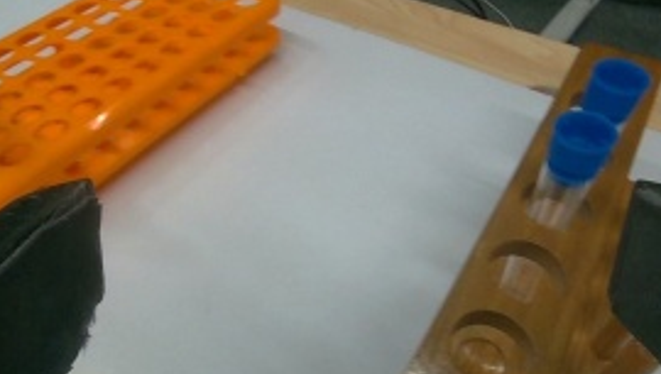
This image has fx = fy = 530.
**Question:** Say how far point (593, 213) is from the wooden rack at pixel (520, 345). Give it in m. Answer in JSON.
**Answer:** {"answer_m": 0.06}

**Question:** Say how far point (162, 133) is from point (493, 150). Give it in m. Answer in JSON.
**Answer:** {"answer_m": 0.20}

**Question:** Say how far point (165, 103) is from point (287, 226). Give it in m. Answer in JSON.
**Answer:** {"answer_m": 0.11}

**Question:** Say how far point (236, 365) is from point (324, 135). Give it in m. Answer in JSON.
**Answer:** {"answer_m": 0.15}

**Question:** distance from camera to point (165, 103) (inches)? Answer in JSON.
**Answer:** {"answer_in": 13}

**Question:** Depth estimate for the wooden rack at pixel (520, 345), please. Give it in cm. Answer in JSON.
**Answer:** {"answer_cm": 15}

